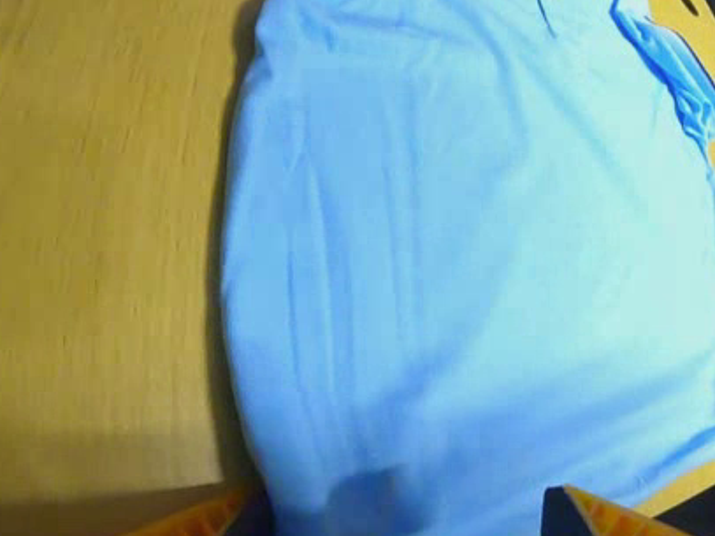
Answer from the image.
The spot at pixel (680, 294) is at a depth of 0.305 m.
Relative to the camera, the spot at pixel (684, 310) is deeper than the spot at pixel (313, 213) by 0.126 m.
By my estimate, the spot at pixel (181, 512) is 0.125 m from the camera.
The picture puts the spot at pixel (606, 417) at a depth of 0.233 m.
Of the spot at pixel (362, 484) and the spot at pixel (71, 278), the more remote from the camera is the spot at pixel (362, 484).
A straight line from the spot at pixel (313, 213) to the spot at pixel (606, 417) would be 0.171 m long.
